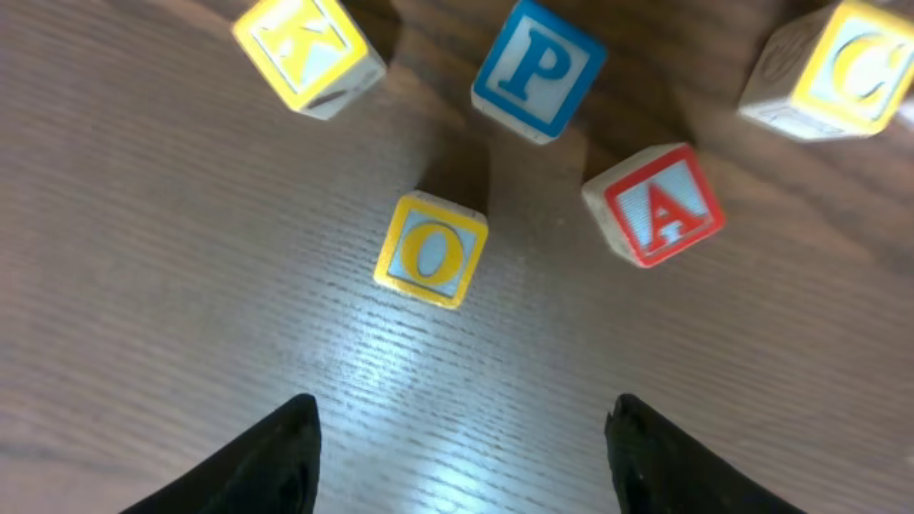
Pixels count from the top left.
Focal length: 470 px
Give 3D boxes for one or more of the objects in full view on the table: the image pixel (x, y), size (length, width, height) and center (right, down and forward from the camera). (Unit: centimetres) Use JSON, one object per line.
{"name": "red letter block", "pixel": [653, 206], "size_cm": [3.2, 3.2, 3.1], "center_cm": [6.2, -1.8, 15.6]}

